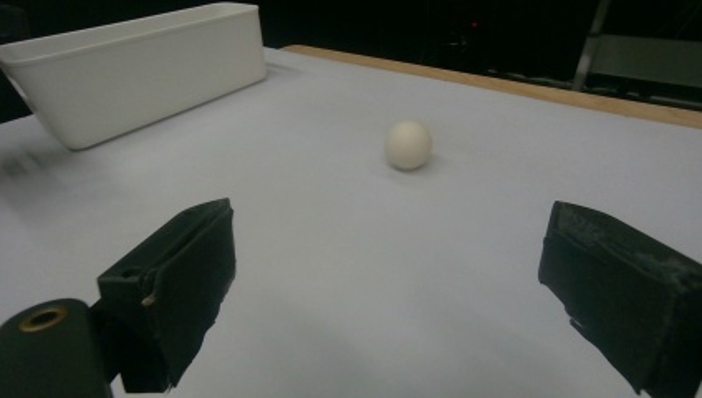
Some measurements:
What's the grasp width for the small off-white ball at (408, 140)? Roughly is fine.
That'd be about 4 cm.
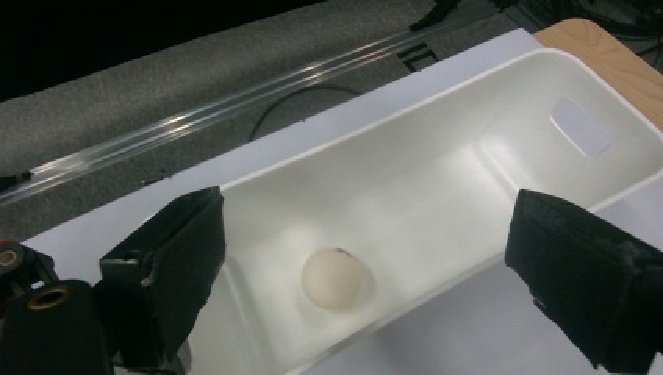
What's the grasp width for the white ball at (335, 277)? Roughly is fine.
That'd be about 5 cm.
